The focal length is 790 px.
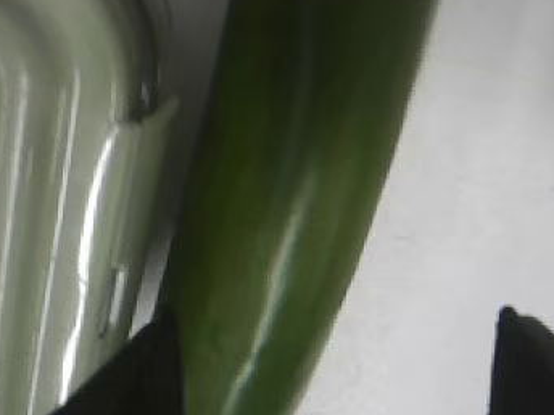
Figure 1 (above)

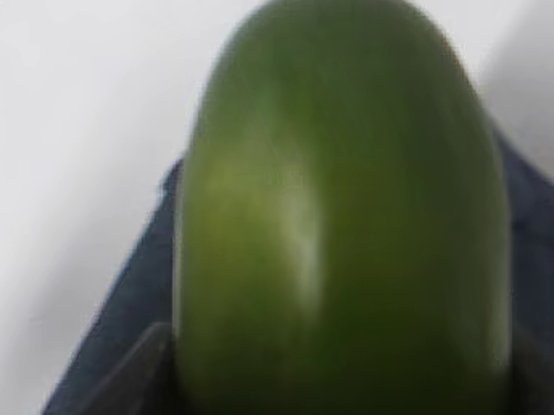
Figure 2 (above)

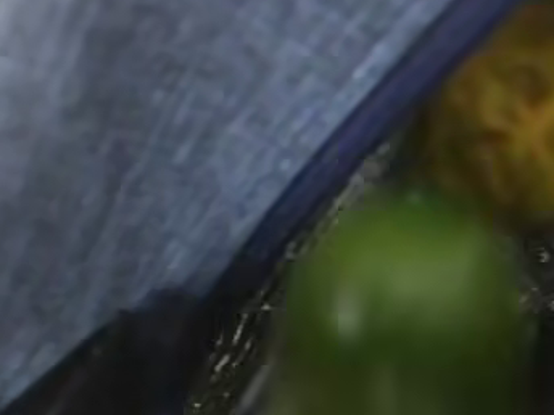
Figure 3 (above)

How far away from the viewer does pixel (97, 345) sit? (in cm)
11.0
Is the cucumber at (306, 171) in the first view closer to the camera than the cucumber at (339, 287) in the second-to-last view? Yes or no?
No.
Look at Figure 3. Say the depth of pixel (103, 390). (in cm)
10.6
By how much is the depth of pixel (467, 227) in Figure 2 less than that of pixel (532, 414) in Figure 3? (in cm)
3.5
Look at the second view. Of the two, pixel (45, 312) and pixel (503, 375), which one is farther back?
pixel (45, 312)
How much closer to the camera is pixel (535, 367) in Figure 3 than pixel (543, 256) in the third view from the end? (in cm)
7.5
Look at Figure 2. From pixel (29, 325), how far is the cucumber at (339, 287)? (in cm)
52.3
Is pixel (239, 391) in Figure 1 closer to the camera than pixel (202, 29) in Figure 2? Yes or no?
Yes.
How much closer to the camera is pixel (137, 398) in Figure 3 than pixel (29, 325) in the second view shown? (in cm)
45.1
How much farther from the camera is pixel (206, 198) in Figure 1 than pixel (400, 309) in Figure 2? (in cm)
8.9
